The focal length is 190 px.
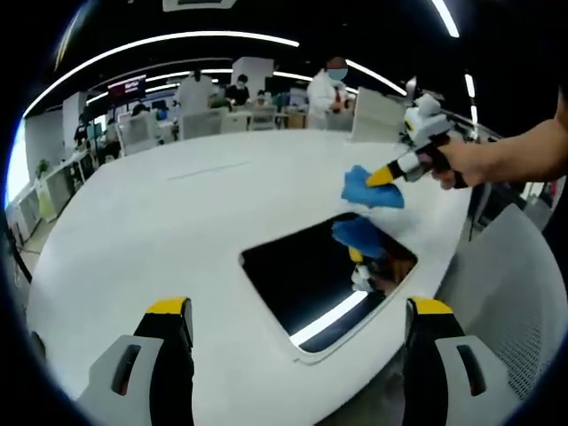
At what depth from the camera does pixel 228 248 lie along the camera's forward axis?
257 mm

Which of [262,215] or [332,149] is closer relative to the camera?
[262,215]

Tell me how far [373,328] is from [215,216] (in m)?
0.298

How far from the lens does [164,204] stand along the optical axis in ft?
1.110

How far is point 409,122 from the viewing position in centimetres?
23.2

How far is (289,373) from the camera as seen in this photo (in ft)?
0.417

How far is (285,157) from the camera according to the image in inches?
25.43

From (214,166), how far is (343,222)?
0.425 metres

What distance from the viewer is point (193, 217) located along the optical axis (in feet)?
1.013

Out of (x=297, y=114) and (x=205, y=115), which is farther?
(x=297, y=114)

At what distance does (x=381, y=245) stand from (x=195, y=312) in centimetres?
28.0

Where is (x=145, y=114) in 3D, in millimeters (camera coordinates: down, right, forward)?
(-1042, -1488, 1253)

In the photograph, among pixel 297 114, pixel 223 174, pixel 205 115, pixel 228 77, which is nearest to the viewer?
pixel 223 174

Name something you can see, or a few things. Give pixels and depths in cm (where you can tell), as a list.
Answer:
- white table (177, 222): 29.3 cm
- blue cloth (371, 192): 28.0 cm
- mirror (319, 276)

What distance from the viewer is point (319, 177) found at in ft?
1.660

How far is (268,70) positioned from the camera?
3.882 meters

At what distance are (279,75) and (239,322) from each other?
17.937 ft

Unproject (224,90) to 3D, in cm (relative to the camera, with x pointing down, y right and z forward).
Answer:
(-314.1, -169.6, 367.3)
